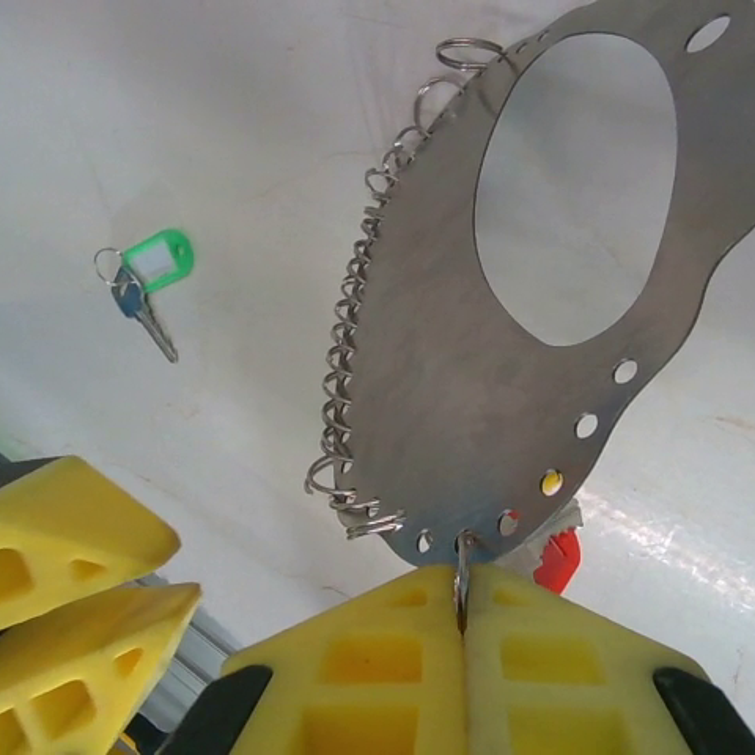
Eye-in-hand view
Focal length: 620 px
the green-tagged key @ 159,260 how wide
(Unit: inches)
Looks like 0.9 in.
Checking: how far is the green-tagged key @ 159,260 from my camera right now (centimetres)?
Looks like 29.1 cm.
